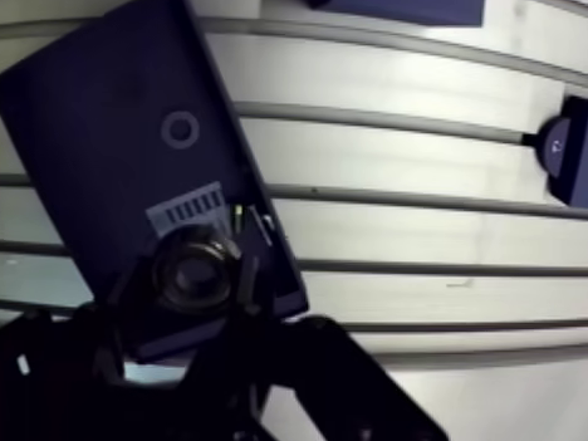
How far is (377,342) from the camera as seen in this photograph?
35.1 centimetres

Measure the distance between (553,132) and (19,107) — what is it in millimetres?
343

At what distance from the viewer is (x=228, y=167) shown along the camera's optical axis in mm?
285

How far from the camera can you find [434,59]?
0.28 m

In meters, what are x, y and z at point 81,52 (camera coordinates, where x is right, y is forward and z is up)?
(-0.125, 0.252, 0.100)

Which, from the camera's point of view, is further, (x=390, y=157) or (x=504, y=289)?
(x=504, y=289)

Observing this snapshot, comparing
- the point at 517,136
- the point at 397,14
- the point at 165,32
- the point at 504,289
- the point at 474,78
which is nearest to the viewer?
the point at 397,14

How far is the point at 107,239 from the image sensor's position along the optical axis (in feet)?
0.97

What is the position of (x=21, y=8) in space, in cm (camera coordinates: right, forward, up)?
(-16.7, 24.2, 13.3)

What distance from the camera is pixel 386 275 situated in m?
0.33

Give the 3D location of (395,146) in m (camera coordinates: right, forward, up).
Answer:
(0.063, 0.295, 0.046)

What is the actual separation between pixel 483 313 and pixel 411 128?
0.16m

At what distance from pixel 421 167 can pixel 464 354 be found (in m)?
0.17

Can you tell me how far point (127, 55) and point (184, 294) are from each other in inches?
6.23

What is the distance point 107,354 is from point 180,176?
0.18 meters

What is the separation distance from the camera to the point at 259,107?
0.29 meters

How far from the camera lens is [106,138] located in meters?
0.27

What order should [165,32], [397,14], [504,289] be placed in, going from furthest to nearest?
[504,289], [165,32], [397,14]

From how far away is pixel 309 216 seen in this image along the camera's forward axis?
0.31 meters

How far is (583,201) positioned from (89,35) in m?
0.34

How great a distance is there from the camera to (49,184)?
0.27m

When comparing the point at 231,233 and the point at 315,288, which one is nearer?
the point at 231,233

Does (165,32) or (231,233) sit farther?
(231,233)
